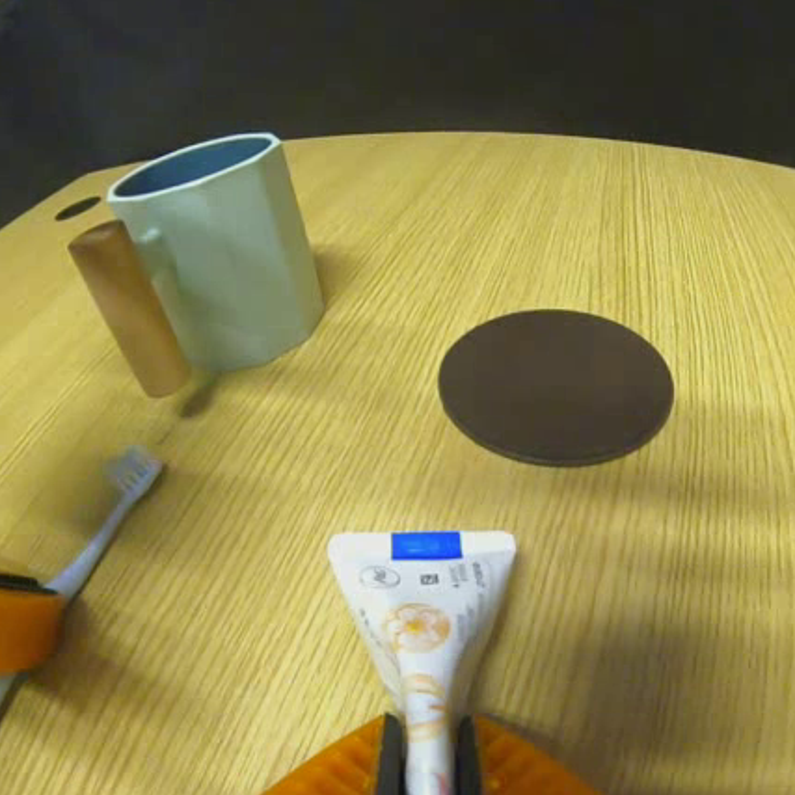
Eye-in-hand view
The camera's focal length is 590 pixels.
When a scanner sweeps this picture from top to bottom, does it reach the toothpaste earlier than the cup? no
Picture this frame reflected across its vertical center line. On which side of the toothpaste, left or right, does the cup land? right
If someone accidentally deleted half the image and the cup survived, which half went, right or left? right
